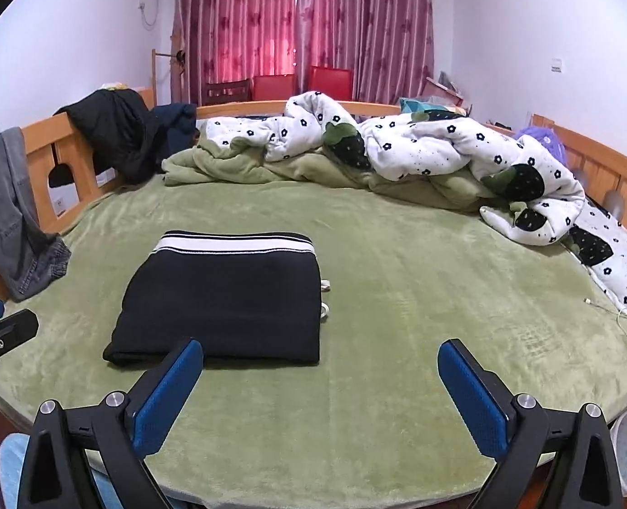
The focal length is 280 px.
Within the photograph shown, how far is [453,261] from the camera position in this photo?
563 millimetres

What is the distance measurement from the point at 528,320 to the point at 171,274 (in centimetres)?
65.5

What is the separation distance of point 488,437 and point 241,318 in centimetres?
37.0

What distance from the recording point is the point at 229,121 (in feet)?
3.464

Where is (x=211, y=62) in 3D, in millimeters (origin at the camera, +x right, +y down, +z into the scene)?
(-939, -1747, 1981)

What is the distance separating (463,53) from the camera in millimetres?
1745

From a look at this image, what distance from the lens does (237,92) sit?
2114mm

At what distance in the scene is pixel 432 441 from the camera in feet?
0.841

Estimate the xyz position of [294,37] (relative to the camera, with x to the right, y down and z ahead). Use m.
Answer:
(-0.177, -1.900, 1.897)

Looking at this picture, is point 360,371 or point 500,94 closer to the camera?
point 360,371

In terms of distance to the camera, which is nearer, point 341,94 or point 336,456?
point 336,456

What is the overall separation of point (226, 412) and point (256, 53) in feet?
8.617

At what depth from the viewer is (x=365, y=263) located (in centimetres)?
55.7

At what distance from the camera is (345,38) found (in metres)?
1.902

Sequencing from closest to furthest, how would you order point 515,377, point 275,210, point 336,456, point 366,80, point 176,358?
point 176,358, point 336,456, point 515,377, point 275,210, point 366,80

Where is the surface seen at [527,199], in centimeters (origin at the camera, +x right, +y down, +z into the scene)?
(63.2, -16.9, 64.1)

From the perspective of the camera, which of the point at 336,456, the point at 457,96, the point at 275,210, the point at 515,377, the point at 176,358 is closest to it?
the point at 176,358

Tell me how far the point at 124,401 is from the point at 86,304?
1.744 ft

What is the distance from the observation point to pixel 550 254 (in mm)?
605

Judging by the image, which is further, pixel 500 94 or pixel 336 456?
pixel 500 94

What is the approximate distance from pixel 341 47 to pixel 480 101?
125.1cm

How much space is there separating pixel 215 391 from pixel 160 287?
0.210m

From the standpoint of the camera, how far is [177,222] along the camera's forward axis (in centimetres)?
69.3
